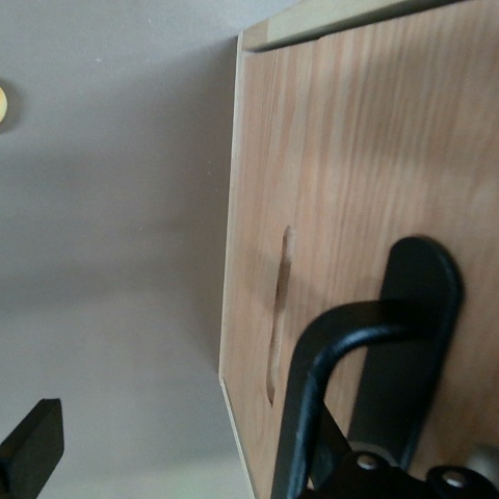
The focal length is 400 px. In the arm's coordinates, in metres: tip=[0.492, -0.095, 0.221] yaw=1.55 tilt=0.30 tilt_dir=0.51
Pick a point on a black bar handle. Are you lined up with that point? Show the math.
Black bar handle: pixel (371, 342)
Where the gripper would land: (154, 215)
Error right in the picture ≈ 0.054 m
Error up in the picture ≈ 0.043 m (measured parallel to the ground, though from here the point appears below the landing spot)
Picture right, in the arm's axes = (cos(yaw), sin(yaw)) = (cos(1.55), sin(1.55)) = (0.021, 1.000)
Picture up, in the arm's axes = (-sin(yaw), cos(yaw)) = (-1.000, 0.021)
Move = error right × picture right + error up × picture up = 0.054 × (0.021, 1.000) + 0.043 × (-1.000, 0.021) = (-0.042, 0.055) m
Target = tip + move = (0.492, -0.095) + (-0.042, 0.055) = (0.450, -0.040) m
Length of the move = √((-0.042)² + 0.055²) = 0.069 m
Lined up (within 0.02 m)? 0.069 ≥ 0.02, so no
